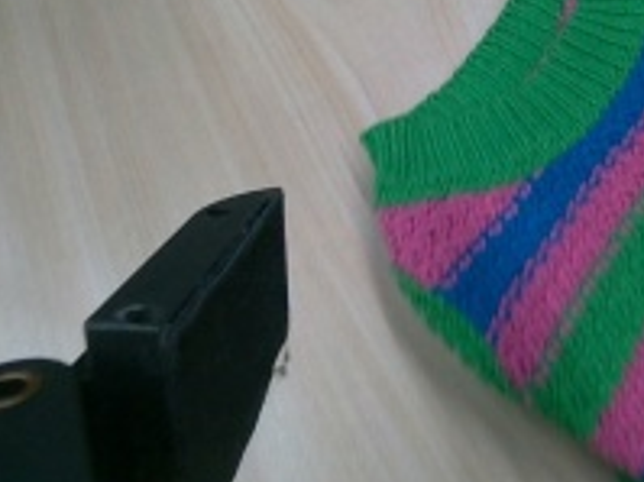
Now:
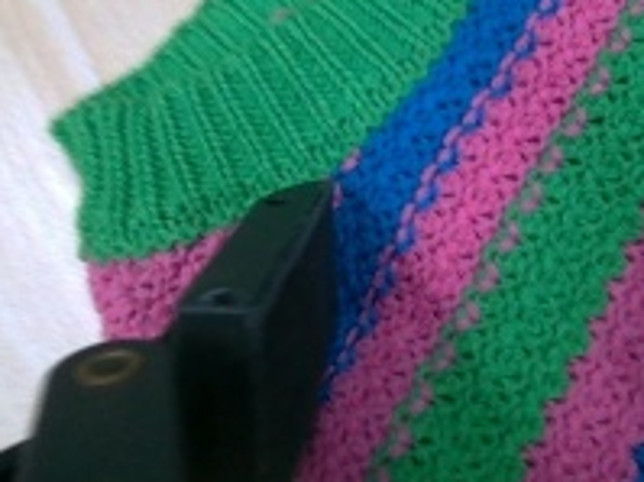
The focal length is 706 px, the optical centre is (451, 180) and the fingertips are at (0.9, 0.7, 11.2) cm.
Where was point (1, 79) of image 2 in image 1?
[326, 129]
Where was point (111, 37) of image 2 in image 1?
[392, 108]
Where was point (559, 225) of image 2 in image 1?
out of view
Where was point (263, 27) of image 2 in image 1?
[488, 99]
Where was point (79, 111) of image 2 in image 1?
[381, 126]
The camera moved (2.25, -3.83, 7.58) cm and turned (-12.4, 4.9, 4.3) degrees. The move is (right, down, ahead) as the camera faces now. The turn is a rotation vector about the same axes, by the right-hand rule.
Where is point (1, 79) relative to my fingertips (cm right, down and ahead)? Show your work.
Match in image 1: (326, 129)
Lens distortion: small
Corrected for the turn = (326, 129) rotated by (12.4, -4.9, -4.3) degrees = (247, -19)
Disparity in x = 247 - 1 = 246 px
Pixels from centre = 247 - 451 = -204 px
Depth = (focal length * move right - pixels from centre * move ahead) / disparity = (706 * 2.25 - (-204) * 7.58) / 246 = (1588.5 - (-1546.32)) / 246 = 3134.82 / 246 = 12.7 cm
Right of the camera = (x - centre x) * depth / focal length = (1 - 451) * 12.7 / 706 = -8.1 cm
Down from the camera = (y - centre y) * depth / focal length = (79 - 180) * 12.7 / 706 = -1.8 cm
From the fingertips = (right, down, depth) - fingertips = (-8.1, -1.8, 12.7) - (0.9, 0.7, 11.2) = (-9.0, -2.5, 1.5) cm
Between the fingers? no
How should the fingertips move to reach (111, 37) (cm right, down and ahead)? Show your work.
Match in image 1: (392, 108)
Lens distortion: small
Corrected for the turn = (392, 108) rotated by (12.4, -4.9, -4.3) degrees = (315, -47)
Disparity in x = 315 - 111 = 204 px
Pixels from centre = 315 - 451 = -136 px
Depth = (focal length * move right - pixels from centre * move ahead) / disparity = (706 * 2.25 - (-136) * 7.58) / 204 = (1588.5 - (-1030.88)) / 204 = 2619.38 / 204 = 12.8 cm
Right of the camera = (x - centre x) * depth / focal length = (111 - 451) * 12.8 / 706 = -6.2 cm
Down from the camera = (y - centre y) * depth / focal length = (37 - 180) * 12.8 / 706 = -2.6 cm
From the fingertips = (right, down, depth) - fingertips = (-6.2, -2.6, 12.8) - (0.9, 0.7, 11.2) = (-7.1, -3.3, 1.6) cm
Between the fingers? no
